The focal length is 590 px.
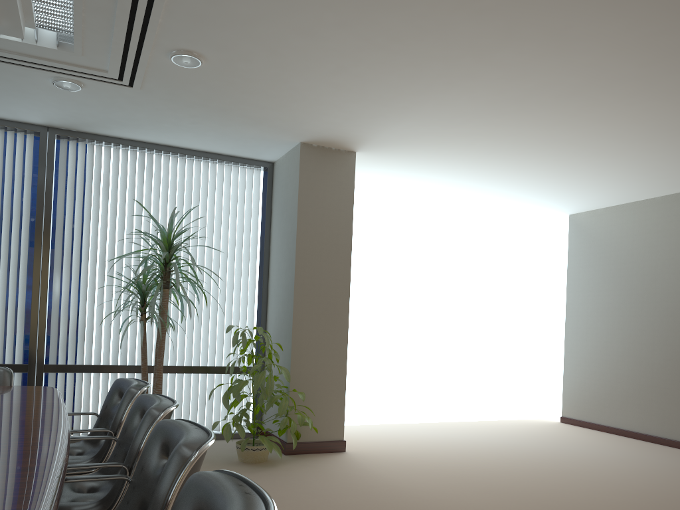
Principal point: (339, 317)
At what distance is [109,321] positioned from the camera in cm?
588

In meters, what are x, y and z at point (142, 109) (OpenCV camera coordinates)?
(-1.68, -1.77, 4.99)

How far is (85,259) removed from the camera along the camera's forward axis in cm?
579

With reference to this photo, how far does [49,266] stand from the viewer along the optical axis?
5679 millimetres

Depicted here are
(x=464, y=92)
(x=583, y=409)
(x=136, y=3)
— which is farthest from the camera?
(x=583, y=409)

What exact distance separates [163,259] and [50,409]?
2.31 m

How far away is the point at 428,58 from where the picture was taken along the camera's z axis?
3.83m

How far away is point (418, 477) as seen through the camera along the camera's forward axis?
5030 mm

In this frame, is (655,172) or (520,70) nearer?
(520,70)

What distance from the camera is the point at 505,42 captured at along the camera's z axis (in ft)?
11.7

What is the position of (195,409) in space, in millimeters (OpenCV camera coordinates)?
(-1538, 981, 6235)

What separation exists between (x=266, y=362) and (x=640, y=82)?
144 inches

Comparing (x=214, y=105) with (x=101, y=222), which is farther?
(x=101, y=222)

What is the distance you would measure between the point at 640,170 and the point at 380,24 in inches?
158

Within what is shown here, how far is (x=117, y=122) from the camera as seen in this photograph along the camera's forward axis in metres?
5.36

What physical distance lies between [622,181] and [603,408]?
9.97ft

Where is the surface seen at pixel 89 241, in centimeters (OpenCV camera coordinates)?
(-250, -76, 586)

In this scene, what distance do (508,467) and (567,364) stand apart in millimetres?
3502

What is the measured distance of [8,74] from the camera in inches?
173

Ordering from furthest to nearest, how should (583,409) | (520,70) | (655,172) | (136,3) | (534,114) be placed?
1. (583,409)
2. (655,172)
3. (534,114)
4. (520,70)
5. (136,3)

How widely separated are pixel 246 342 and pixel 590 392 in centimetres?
522

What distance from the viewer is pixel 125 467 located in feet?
8.55

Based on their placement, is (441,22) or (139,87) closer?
(441,22)
